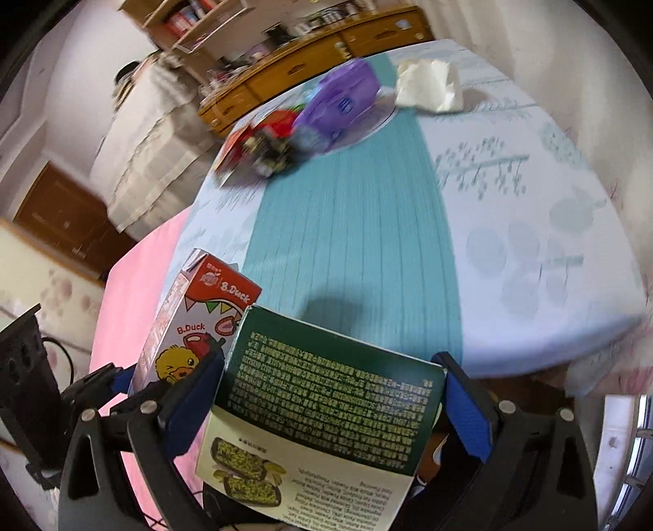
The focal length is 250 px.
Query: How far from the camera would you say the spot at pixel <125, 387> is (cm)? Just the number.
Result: 14.5
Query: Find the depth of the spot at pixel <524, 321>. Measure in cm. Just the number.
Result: 13.0
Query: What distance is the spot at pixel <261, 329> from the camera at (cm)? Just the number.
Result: 9.7
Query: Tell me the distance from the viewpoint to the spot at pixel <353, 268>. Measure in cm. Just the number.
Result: 21.4
